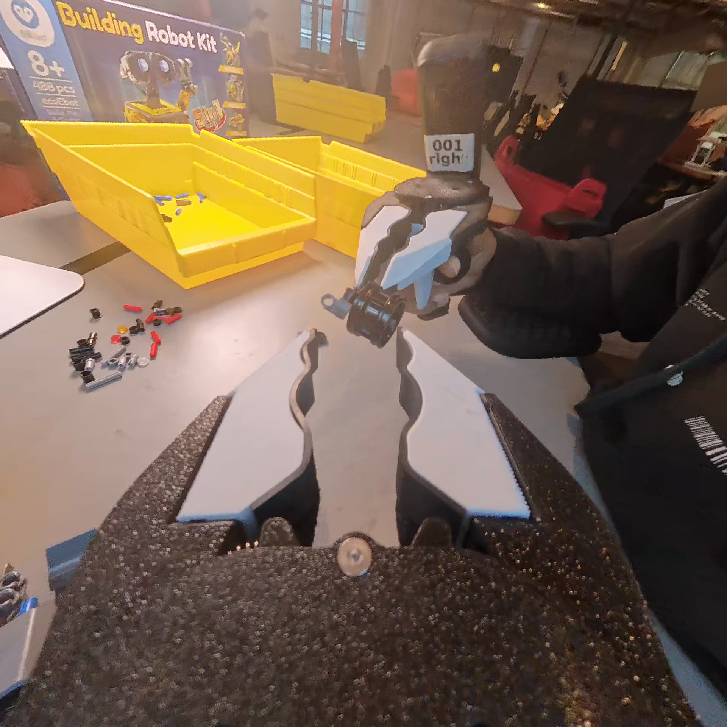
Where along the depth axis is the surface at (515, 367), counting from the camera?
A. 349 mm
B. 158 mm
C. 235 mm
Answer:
A
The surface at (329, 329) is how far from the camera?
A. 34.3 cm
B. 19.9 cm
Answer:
A
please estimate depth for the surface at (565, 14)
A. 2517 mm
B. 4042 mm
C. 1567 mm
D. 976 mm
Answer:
B
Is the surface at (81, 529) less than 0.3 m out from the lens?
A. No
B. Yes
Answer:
B
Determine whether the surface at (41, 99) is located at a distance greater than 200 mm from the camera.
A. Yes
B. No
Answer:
A
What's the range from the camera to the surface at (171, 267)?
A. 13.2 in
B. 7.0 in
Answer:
A
